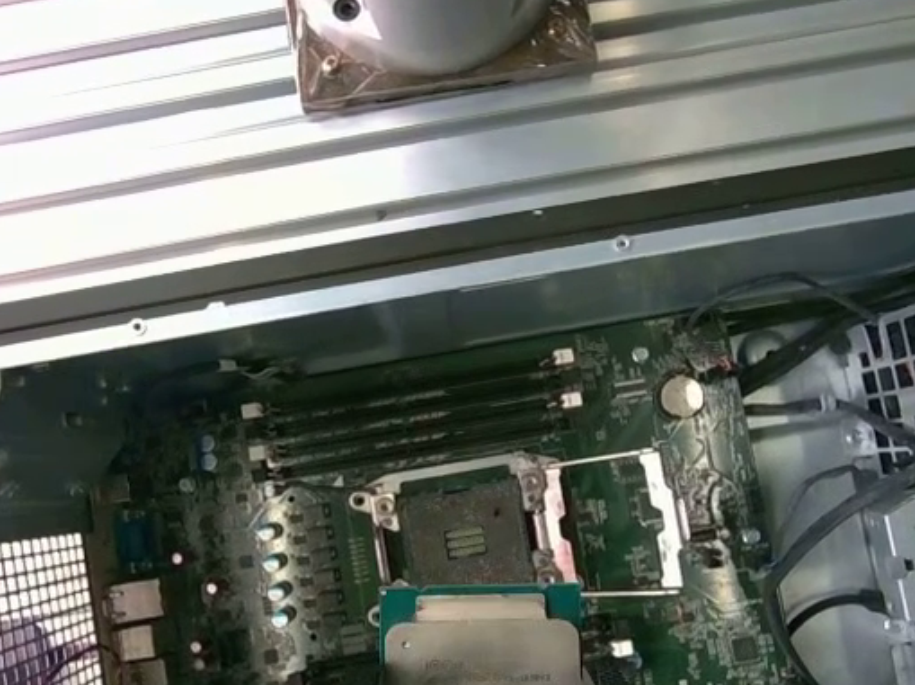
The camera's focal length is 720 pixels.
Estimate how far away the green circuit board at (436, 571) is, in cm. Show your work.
Actual size: about 28.2 cm
Opposite edges: (166, 601), (765, 536)
Apparent size = sqrt((765 - 166)^2 + (601 - 536)^2) = 603 px
Depth = focal length * actual size / apparent size = 720 * 28.2 / 603 = 33.7 cm
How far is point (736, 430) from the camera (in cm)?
34.2
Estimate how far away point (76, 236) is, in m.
0.379
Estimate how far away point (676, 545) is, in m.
0.338
